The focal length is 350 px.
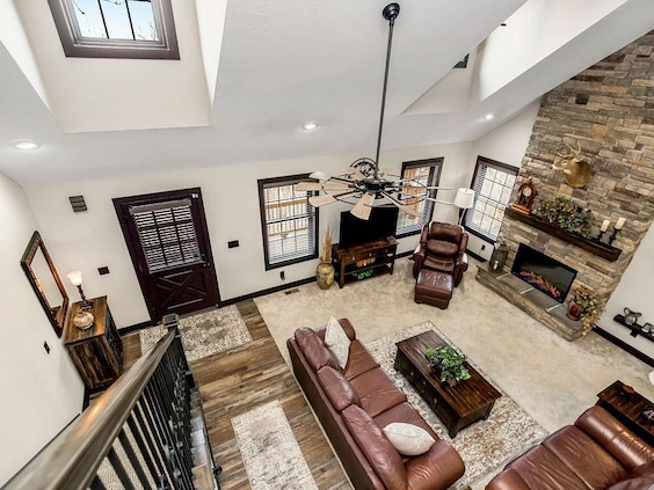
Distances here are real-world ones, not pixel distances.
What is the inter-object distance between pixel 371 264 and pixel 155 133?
13.8ft

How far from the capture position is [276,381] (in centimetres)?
456

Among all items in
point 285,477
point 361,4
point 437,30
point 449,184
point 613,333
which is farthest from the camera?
point 449,184

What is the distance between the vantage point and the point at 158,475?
1.36 m

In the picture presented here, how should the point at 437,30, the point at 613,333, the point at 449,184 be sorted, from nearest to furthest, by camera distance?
the point at 437,30 < the point at 613,333 < the point at 449,184

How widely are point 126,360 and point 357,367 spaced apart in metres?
3.29

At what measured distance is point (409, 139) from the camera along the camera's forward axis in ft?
19.1

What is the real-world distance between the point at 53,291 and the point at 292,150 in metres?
3.53

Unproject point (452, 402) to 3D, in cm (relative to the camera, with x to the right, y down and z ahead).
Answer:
(137, 171, 379)

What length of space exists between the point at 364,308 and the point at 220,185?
9.93 ft

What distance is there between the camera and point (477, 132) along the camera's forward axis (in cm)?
638

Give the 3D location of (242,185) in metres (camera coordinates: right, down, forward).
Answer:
(-1.26, -0.89, 5.28)

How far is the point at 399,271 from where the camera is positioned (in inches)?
274

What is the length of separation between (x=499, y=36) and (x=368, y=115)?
5.59 ft

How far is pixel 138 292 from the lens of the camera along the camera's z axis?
527 cm

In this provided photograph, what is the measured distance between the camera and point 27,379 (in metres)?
2.90

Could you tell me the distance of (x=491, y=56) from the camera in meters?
4.25

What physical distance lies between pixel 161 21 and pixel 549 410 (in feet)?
19.1

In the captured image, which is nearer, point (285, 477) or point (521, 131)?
point (285, 477)

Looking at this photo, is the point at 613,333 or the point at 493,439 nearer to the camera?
the point at 493,439

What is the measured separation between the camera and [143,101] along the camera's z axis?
10.8ft

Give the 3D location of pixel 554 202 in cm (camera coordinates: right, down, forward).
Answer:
(363, -68, 556)

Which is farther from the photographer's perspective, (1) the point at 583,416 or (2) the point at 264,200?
(2) the point at 264,200
